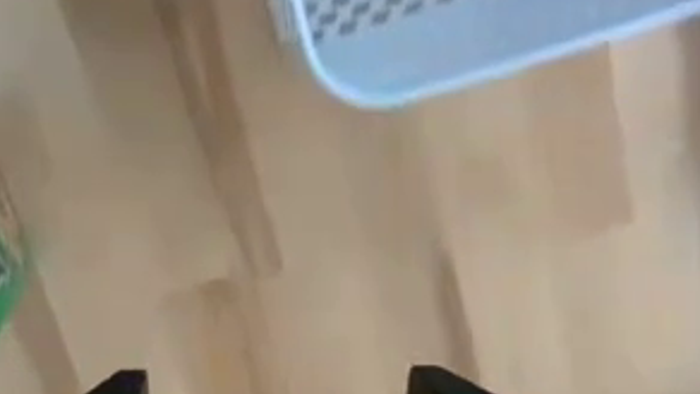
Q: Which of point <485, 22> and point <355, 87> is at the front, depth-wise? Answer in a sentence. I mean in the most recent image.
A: I'd say point <355, 87>.
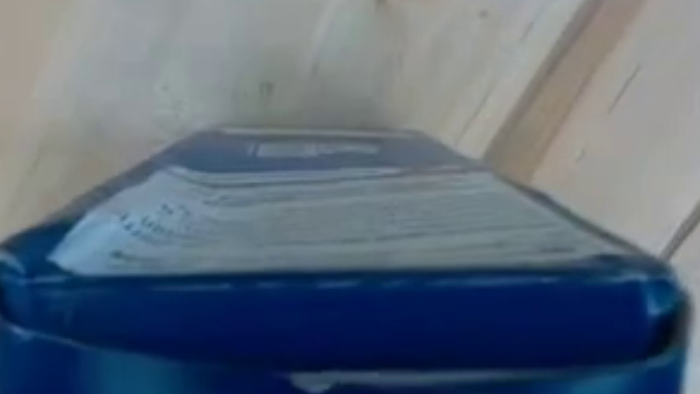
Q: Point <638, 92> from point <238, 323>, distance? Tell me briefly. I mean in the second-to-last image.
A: Straight line: 205 mm.
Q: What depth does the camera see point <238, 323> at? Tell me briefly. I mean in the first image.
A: Looks like 338 mm.
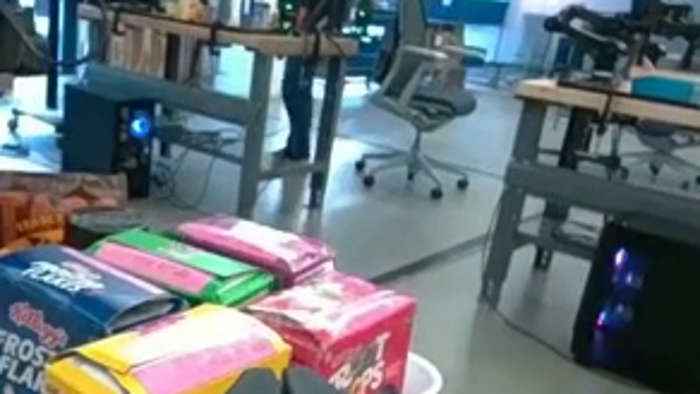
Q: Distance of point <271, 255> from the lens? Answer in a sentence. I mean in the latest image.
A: Its depth is about 327 mm.
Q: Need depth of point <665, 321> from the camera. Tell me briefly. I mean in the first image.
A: 399 mm or so.
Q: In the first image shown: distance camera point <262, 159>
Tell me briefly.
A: Close to 330 mm.
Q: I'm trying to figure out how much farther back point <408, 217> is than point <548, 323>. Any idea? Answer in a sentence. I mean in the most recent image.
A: It's 668 mm deeper.
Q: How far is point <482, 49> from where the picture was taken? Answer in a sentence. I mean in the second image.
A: The camera is 165 mm from point <482, 49>.
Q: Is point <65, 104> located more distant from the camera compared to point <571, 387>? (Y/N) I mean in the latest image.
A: Y.
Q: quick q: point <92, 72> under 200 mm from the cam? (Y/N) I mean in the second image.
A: Y.
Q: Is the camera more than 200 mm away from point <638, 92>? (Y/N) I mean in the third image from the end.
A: Y.
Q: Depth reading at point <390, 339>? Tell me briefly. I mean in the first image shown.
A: Around 359 mm.
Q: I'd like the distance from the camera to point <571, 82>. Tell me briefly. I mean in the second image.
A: Approximately 168 mm.
